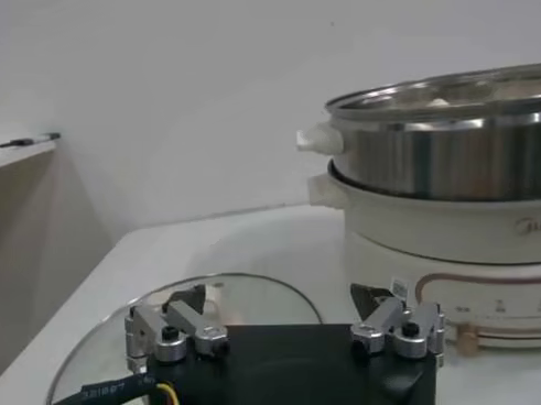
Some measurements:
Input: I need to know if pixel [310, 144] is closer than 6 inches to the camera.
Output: no
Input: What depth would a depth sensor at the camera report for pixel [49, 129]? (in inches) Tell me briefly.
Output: I'd say 27.2 inches.
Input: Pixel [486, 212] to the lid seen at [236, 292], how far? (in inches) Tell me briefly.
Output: Just about 11.9 inches.
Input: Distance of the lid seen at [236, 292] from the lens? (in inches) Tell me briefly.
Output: Looks like 18.5 inches.
